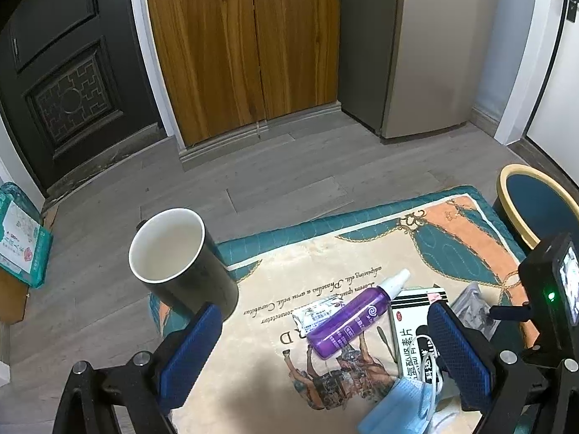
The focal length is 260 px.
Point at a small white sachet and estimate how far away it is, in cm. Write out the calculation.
Pixel: (320, 314)
Edges: (296, 326), (335, 294)
Span in pixels = √((335 − 296)² + (326 − 294)²) = 50 px
Physical span ≈ 5.6 cm
Distance from the camera = focal length × physical span ÷ span in pixels = 260 × 5.6 ÷ 50 = 29.1 cm
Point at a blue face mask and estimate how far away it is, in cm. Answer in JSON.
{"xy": [399, 420], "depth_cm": 17.4}
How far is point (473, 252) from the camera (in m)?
0.322
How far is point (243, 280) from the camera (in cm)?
29.9
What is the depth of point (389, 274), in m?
0.308
